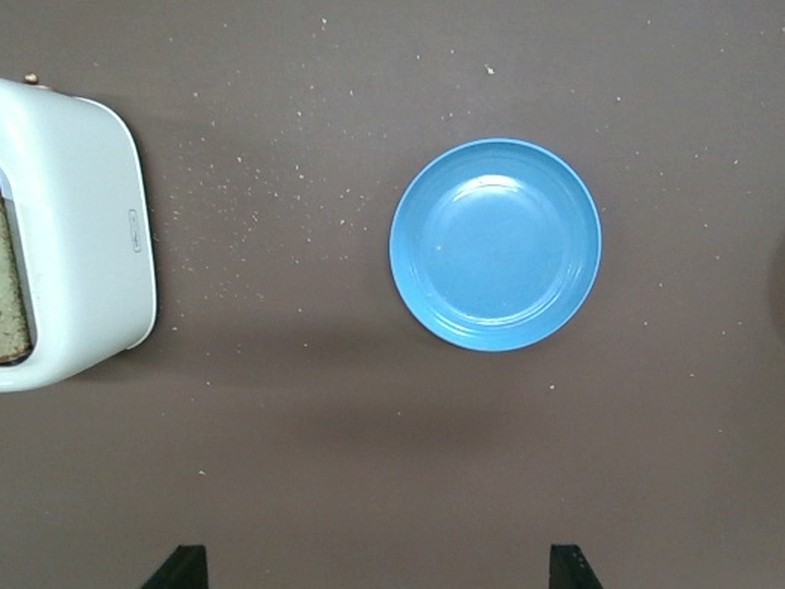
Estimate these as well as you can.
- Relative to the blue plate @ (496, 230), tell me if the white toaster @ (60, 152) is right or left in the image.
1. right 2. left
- 2. left
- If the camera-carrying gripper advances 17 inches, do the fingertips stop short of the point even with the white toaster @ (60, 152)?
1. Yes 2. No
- 2. No
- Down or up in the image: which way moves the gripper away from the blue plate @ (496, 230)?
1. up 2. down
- 2. down
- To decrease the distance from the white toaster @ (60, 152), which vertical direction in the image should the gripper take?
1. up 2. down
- 1. up
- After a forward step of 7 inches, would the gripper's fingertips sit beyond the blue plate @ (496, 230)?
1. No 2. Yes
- 1. No
